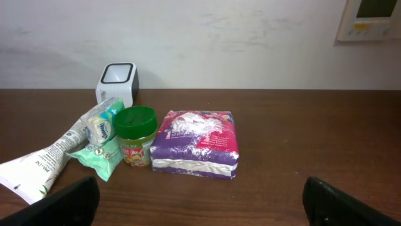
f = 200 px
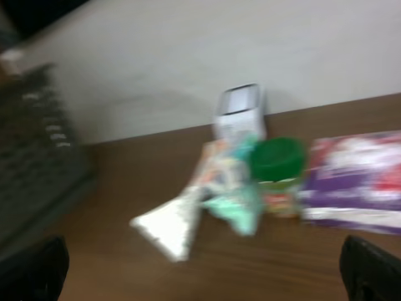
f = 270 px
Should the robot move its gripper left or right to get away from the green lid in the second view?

Left.

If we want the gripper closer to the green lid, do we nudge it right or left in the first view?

Left.

